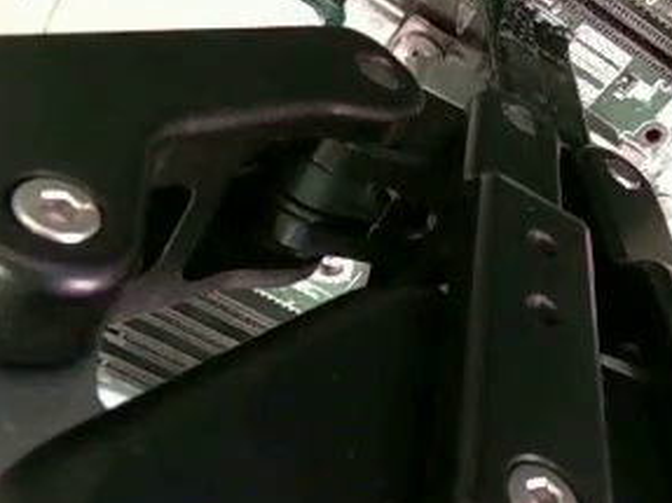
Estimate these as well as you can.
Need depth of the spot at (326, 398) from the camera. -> 3.0 in
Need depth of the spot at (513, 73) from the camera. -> 5.4 in
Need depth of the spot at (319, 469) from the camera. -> 2.8 in
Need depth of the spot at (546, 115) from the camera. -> 5.2 in
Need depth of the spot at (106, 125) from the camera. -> 3.4 in
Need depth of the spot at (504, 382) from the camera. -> 3.0 in
